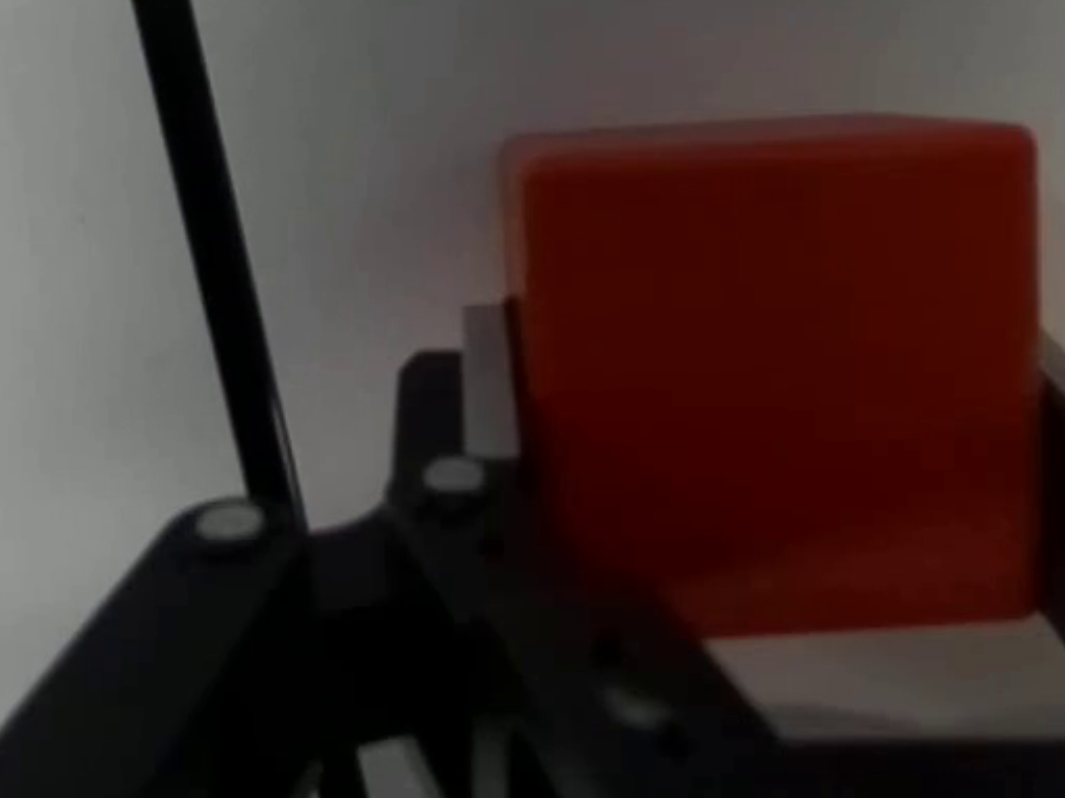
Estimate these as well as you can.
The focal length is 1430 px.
- Quick one: is the red block under 110 mm wide? Reply YES or NO.
- YES
- Depth of the red block from the viewer? No need to be exact.
- 141 mm
